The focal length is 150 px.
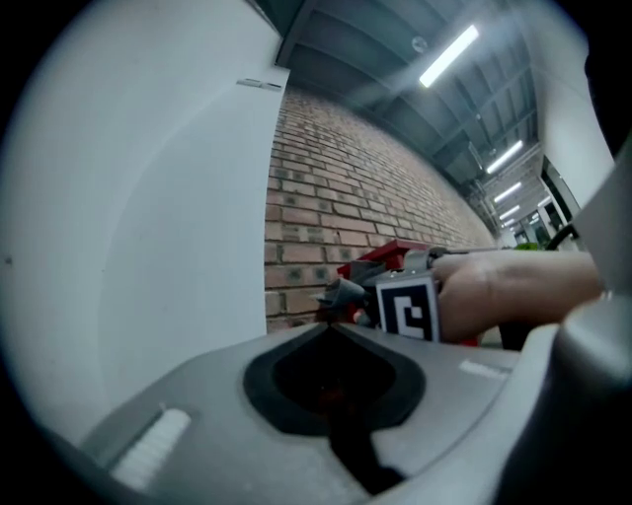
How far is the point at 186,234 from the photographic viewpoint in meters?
0.152

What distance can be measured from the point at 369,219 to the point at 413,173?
3.679 ft

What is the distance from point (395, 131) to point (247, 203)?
2.863m

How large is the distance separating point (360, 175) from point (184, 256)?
2.568 ft

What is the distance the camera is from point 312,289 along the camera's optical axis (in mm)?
364

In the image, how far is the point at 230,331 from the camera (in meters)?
0.149

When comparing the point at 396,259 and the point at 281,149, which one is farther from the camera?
the point at 281,149

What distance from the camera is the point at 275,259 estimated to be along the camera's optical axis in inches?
13.92

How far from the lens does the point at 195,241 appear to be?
15.7cm

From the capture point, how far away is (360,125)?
1216mm

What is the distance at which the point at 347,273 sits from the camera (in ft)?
1.212

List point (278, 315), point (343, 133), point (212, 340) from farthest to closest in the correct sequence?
point (343, 133) → point (278, 315) → point (212, 340)

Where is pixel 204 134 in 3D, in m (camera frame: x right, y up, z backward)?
(-0.214, 0.214, -0.189)

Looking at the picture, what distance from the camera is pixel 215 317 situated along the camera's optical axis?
0.487 feet

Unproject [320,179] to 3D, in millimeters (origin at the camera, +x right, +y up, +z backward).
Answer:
(-3, 283, -553)

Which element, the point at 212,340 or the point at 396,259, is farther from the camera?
the point at 396,259

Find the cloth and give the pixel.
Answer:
[340, 292]

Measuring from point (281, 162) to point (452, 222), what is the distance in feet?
5.442
